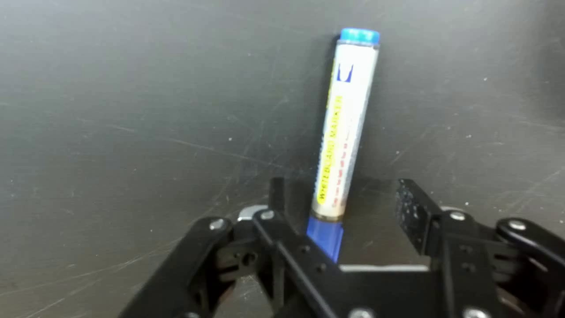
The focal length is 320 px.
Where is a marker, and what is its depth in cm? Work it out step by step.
Pixel: (345, 128)
Endpoints: (321, 140), (358, 147)
Size in pixels = sqrt((358 - 321)^2 + (147 - 140)^2) = 38 px
Actual size: about 1.7 cm
Depth = focal length * actual size / size in pixels = 320 * 1.7 / 38 = 14.3 cm
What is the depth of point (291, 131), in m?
0.170
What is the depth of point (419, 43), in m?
0.156
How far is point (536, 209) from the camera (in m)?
0.188
